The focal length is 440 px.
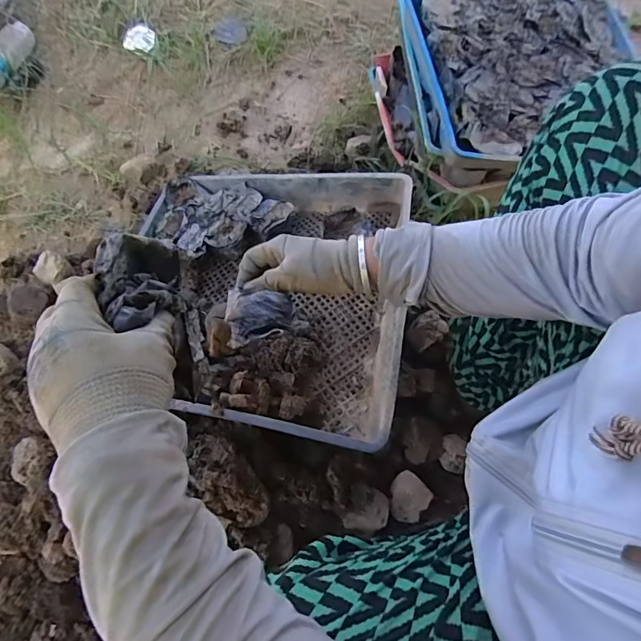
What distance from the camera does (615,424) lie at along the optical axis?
19.9 centimetres

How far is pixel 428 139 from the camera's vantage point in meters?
0.759

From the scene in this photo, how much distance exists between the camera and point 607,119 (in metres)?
0.399

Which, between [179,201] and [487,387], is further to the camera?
[179,201]

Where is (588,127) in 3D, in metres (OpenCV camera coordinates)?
(0.248, -0.179, 0.410)

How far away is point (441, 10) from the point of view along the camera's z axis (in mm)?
821

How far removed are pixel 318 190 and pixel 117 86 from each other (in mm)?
678

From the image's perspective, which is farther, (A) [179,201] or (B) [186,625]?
(A) [179,201]

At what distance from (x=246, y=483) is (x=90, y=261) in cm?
49.7

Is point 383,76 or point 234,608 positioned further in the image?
point 383,76

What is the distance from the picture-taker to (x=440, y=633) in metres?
0.275

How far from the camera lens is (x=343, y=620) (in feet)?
0.869

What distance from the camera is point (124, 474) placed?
0.196 m

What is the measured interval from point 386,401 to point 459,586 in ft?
0.738

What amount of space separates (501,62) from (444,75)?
0.132 metres

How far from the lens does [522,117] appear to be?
2.459ft

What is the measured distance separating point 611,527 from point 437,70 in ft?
2.508

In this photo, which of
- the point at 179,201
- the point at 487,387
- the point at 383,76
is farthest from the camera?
the point at 383,76

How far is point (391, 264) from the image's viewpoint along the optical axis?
0.405 metres

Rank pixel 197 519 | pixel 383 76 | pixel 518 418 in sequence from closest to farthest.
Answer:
pixel 197 519 → pixel 518 418 → pixel 383 76

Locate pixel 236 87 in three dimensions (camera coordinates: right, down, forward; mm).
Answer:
(-201, -554, 1034)

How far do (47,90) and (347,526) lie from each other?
115.1 centimetres

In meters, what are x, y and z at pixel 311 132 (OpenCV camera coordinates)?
(-0.022, -0.421, 0.975)
